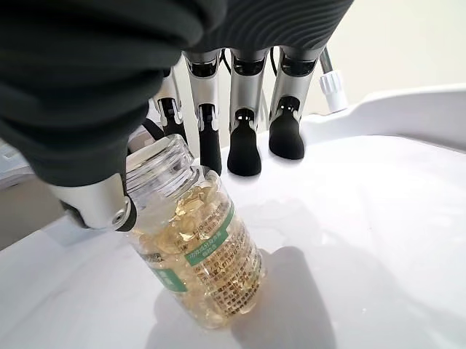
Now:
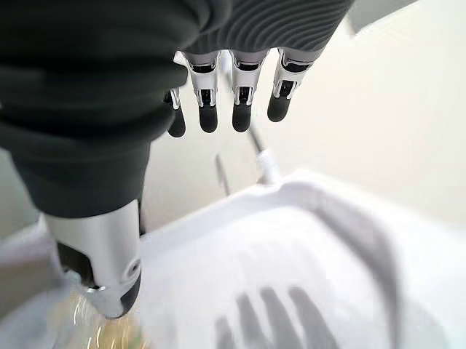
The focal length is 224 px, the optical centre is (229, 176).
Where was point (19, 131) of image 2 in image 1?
on the gripper
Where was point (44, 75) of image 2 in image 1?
on the gripper
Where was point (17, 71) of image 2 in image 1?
on the gripper
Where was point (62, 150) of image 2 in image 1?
on the gripper
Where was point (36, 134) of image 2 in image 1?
on the gripper
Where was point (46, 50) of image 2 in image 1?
on the gripper
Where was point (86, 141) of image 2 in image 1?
on the gripper
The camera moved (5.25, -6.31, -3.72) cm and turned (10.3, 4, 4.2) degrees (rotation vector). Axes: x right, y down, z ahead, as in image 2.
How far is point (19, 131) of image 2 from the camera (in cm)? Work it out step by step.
In image 1: it moves with the camera, so can't triangulate
Estimated depth ≈ 4.6 cm
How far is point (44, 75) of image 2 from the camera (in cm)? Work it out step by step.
In image 1: it moves with the camera, so can't triangulate
Estimated depth ≈ 4.1 cm
